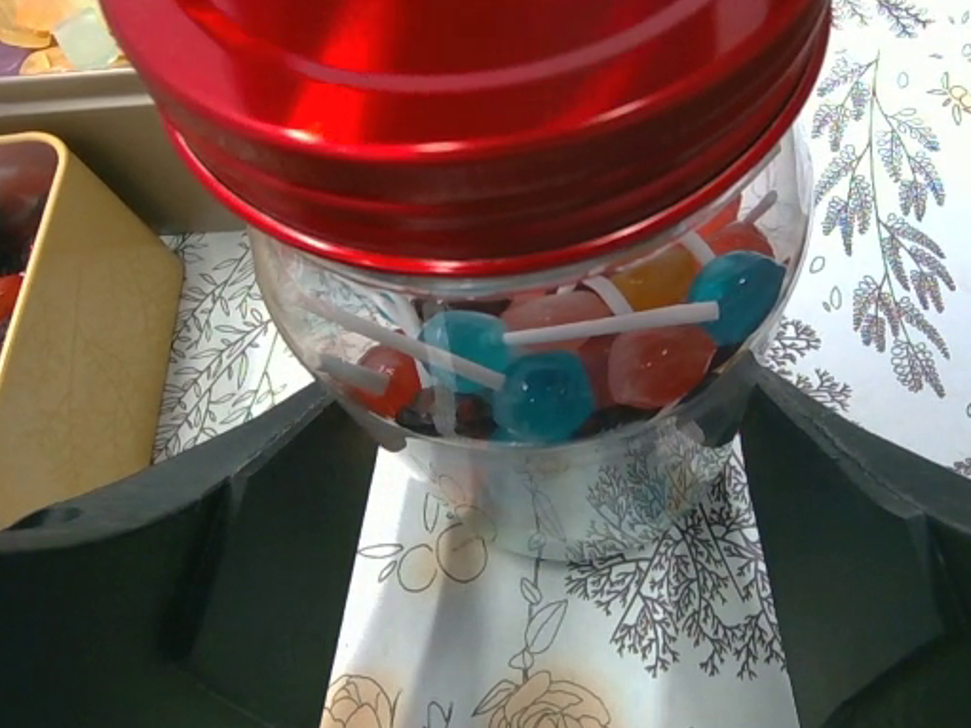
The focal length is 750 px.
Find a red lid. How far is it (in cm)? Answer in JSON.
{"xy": [439, 48], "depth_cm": 5.2}
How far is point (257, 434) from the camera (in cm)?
10.1
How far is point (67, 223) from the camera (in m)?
0.16
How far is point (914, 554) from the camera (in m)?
0.07
